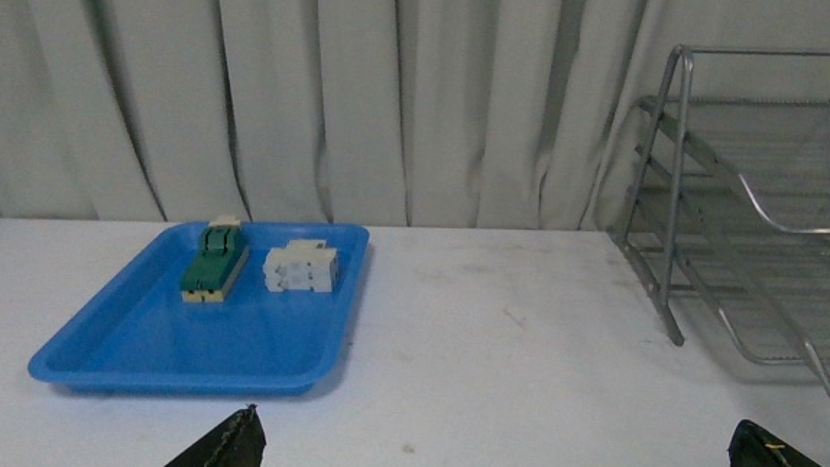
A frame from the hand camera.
Planning a pinch grasp: is the green-and-cream switch block at (214, 259) narrower than the 3 inches finger gap?
Yes
Depth to the blue tray, please.
21.5 inches
The white table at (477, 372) and the white block at (300, 265): which one is nearer to the camera?
The white table
How much is the width of the white block at (300, 265)?
3.1 inches
